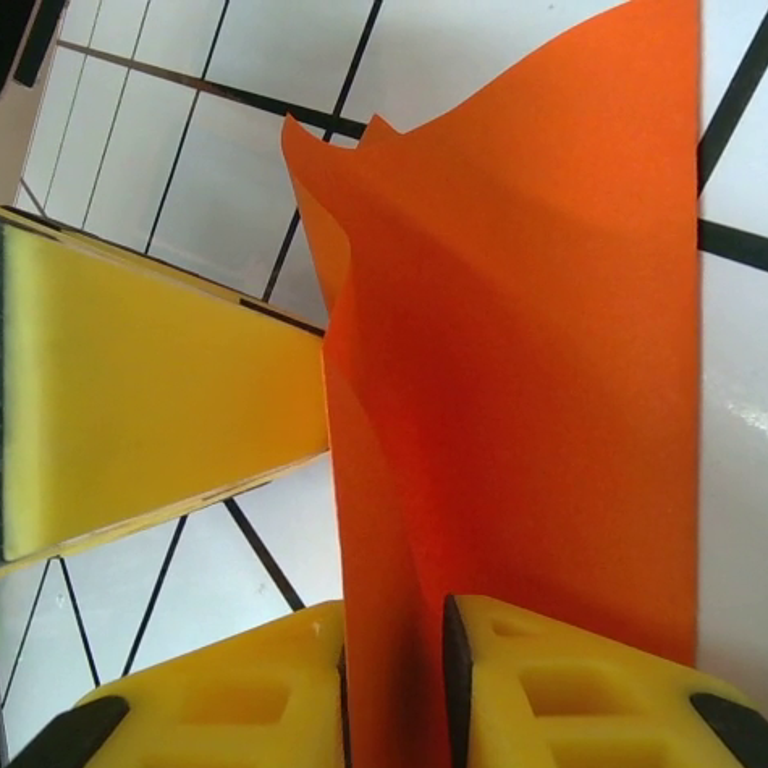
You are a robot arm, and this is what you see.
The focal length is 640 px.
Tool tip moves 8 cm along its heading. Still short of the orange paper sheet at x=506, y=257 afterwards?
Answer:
no
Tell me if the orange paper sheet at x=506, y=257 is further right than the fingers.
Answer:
yes
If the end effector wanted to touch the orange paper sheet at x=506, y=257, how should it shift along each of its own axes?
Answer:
right 1.7 cm, then up 4.5 cm, then forward 4.0 cm
